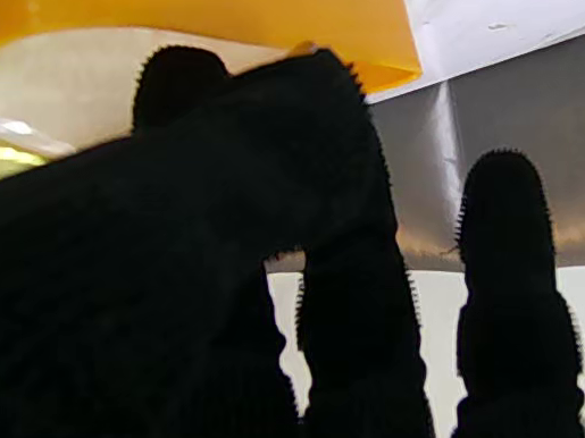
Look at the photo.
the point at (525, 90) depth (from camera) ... 19.8 in.
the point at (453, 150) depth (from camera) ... 22.4 in.
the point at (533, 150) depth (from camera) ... 19.8 in.
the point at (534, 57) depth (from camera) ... 19.3 in.
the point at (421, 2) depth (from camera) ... 11.9 in.
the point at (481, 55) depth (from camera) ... 18.1 in.
